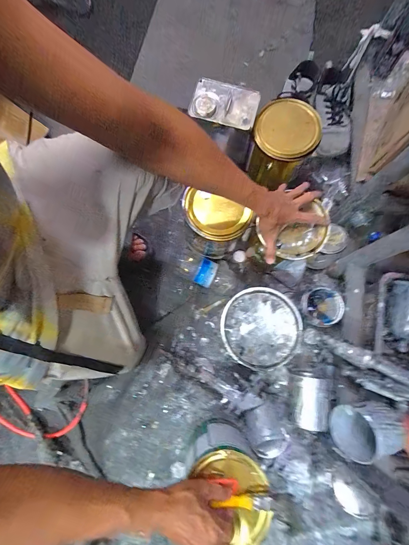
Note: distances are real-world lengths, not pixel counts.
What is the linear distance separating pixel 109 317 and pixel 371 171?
69.5 centimetres

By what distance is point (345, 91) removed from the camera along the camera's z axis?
73.3 cm

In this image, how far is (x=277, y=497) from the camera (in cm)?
44.7

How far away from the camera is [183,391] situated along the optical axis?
66.9cm

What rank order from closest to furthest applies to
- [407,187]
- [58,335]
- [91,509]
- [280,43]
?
[91,509]
[58,335]
[407,187]
[280,43]

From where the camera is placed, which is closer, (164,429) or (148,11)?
(164,429)

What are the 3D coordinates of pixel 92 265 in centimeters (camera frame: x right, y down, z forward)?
(-19.8, -1.2, 44.6)

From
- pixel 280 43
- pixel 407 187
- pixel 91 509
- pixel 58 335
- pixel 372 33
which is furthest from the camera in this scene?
pixel 280 43

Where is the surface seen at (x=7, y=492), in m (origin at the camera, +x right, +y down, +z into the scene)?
(-0.227, 0.253, 0.290)

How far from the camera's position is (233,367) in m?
0.68

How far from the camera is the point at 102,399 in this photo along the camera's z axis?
2.094ft

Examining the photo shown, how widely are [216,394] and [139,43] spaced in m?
1.59

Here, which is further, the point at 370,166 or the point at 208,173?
the point at 370,166

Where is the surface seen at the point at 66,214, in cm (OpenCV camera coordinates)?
(-22.2, -9.4, 40.6)

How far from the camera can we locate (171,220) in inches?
29.77

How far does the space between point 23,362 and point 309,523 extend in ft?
2.14

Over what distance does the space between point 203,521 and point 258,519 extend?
0.16m

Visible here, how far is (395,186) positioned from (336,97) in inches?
13.38

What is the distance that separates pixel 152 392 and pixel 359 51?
1.07 m

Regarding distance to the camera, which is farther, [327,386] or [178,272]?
[178,272]

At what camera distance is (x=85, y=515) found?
12.48 inches

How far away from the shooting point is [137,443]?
24.92 inches

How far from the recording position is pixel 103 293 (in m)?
0.48
